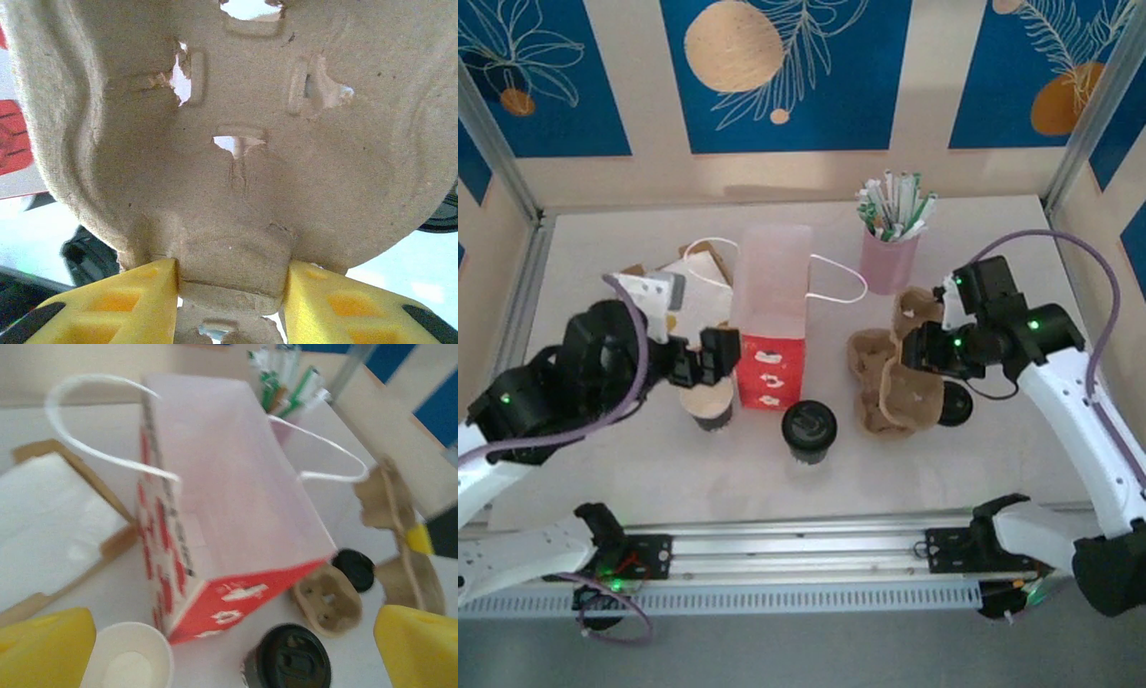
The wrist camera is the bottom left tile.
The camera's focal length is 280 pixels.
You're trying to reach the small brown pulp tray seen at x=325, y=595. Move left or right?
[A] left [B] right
B
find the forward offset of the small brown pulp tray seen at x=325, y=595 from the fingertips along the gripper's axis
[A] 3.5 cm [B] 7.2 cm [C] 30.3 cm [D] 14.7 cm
C
